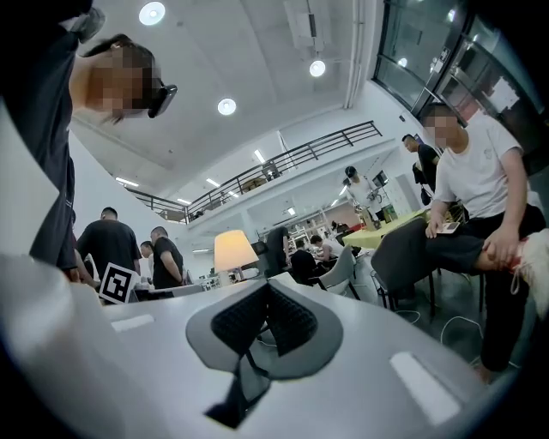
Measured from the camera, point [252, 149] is 18 feet away.
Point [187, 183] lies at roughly 18 feet from the camera.
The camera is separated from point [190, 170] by 17 feet.
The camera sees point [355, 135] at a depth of 11 feet.
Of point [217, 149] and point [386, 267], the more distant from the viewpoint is point [217, 149].
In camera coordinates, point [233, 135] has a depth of 15 feet.
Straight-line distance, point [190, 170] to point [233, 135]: 8 feet.
